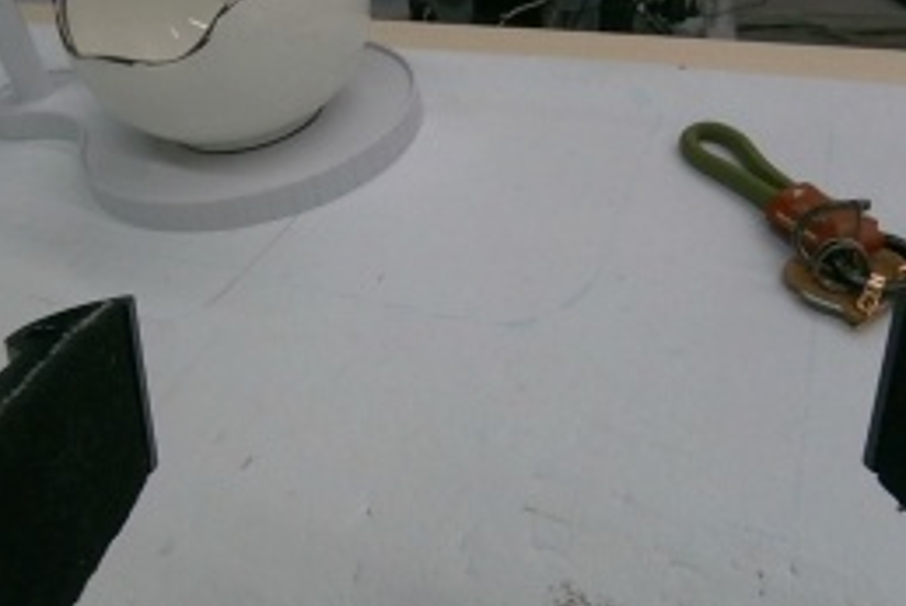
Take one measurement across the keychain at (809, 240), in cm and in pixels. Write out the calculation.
Actual span ≈ 3.2 cm
Edge pixels: (787, 285), (832, 198)
Apparent span = √((832 − 787)² + (285 − 198)²) = 98 px
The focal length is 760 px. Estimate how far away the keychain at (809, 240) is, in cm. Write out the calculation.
Distance = focal length × actual span / apparent span = 760 × 3.2 / 98 = 24.8 cm
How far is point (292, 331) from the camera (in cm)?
26.9
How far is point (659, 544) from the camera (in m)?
0.192
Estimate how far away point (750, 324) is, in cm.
24.4
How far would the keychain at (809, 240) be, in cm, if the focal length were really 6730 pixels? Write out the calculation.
Distance = focal length × actual span / apparent span = 6730 × 3.2 / 98 = 219.8 cm
